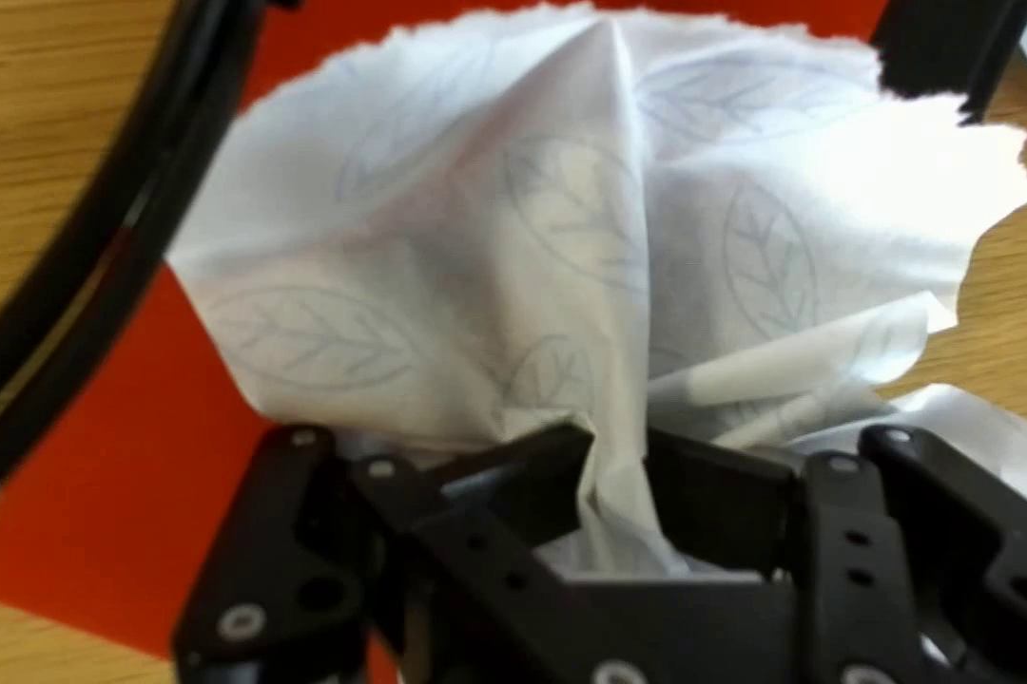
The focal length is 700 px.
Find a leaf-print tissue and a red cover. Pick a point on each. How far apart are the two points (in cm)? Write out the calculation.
Leaf-print tissue: pixel (601, 219), depth ~ 13.5 cm
Red cover: pixel (115, 500), depth ~ 13.8 cm
Offset in the image plane ~ 11.0 cm
Depth offset = 13.8 - 13.5 = 0.3 cm
Straight-line distance = sqrt(offset in the image plane**2 + depth offset**2) = sqrt(11.0**2 + 0.3**2) = 11.0 cm
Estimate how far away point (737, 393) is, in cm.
14.3
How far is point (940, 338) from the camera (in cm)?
21.2
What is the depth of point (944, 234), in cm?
14.6
